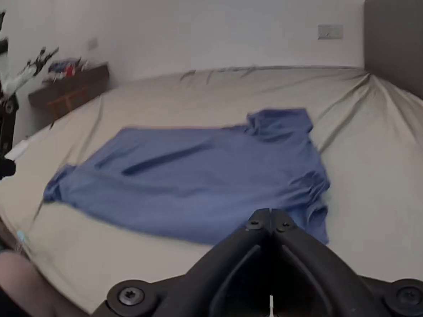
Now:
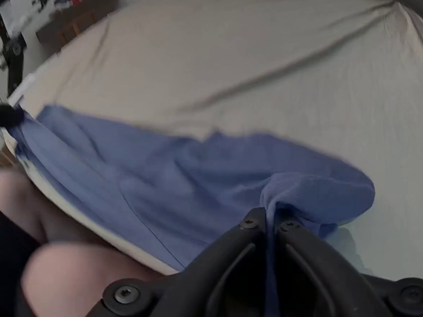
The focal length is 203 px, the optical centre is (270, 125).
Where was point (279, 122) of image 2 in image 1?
hidden
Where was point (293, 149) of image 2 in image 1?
hidden
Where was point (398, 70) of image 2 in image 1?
[385, 152]
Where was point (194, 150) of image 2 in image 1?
hidden
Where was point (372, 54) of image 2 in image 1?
[360, 141]
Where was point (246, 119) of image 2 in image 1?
hidden
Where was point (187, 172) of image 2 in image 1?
hidden
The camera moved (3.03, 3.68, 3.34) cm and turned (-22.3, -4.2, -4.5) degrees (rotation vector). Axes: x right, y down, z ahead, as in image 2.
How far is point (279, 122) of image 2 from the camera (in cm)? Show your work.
Match in image 1: hidden, so can't triangulate
Depth by eye ≈ 26.1 cm
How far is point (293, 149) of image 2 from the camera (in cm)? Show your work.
Match in image 1: hidden, so can't triangulate
Depth by eye ≈ 22.1 cm
